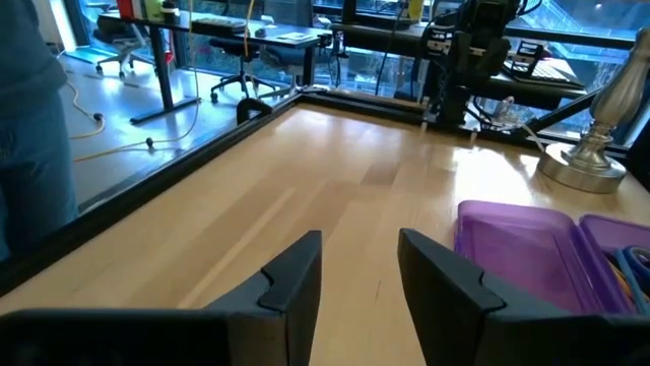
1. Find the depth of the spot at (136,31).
133.4 inches
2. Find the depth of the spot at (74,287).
12.0 inches
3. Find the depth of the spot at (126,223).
15.3 inches
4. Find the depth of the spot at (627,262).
14.9 inches
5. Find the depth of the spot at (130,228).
15.0 inches
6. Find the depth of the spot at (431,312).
3.5 inches
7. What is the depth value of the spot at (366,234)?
16.1 inches
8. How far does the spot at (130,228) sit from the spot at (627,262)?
22.8 inches
